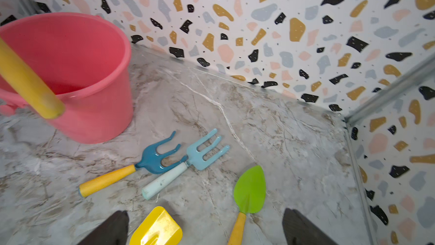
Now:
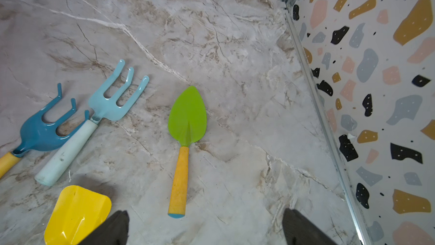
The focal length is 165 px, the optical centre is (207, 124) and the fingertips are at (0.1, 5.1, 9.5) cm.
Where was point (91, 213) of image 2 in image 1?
[164, 236]
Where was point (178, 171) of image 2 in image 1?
[235, 233]
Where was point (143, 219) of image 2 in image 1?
out of view
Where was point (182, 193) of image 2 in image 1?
out of view
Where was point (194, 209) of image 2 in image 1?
out of view
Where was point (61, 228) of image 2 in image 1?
[142, 236]
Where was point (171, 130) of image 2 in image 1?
[235, 195]
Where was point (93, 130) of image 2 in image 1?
[183, 170]
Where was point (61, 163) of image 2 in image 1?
[159, 187]
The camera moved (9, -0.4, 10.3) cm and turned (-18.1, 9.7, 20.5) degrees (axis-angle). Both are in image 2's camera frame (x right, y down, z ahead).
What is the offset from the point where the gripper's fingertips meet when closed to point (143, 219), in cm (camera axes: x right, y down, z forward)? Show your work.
In image 1: out of view, so can't triangulate
Depth by eye ≈ 26.1 cm
Right of the camera ≈ -10.1 cm
Down from the camera ≈ 14.0 cm
Offset = (right, down, depth) − fingertips = (-10.1, 14.0, 26.1) − (0.1, 5.1, 9.5) = (-10.2, 8.9, 16.6) cm
Would the fingertips close on that exact spot? no
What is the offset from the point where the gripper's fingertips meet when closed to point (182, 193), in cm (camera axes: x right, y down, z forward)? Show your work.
In image 1: out of view, so can't triangulate
Depth by eye ≈ 25.0 cm
Right of the camera ≈ -3.7 cm
Down from the camera ≈ 9.8 cm
Offset = (right, down, depth) − fingertips = (-3.7, 9.8, 25.0) − (0.1, 5.1, 9.5) = (-3.8, 4.7, 15.5) cm
Would the fingertips close on that exact spot? no
